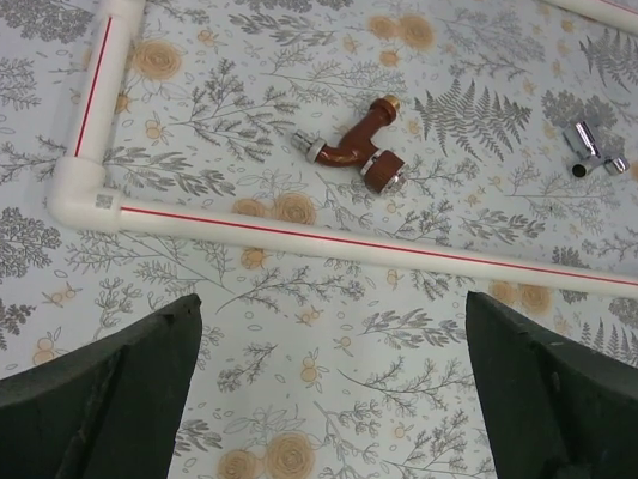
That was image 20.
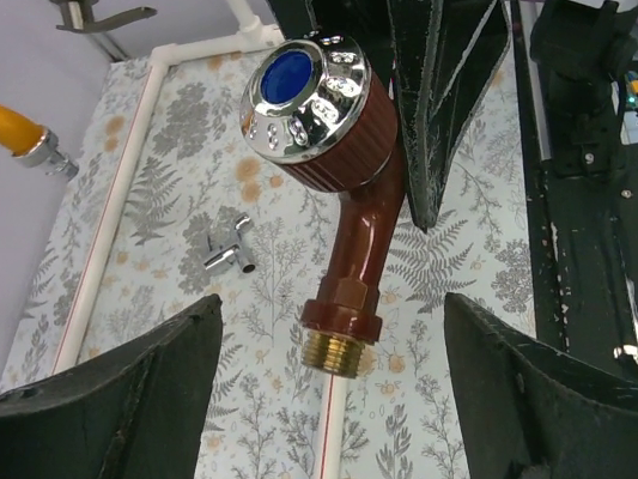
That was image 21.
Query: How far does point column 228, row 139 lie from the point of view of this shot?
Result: 70.4 cm
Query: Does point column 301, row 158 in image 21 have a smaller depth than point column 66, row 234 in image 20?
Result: Yes
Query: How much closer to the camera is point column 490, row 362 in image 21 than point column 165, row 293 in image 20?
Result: 26.3 cm
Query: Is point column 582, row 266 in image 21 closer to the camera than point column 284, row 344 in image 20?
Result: No
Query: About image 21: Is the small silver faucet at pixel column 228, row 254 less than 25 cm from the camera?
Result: No
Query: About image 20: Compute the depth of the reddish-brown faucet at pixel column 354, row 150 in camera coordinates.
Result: 42.3 cm
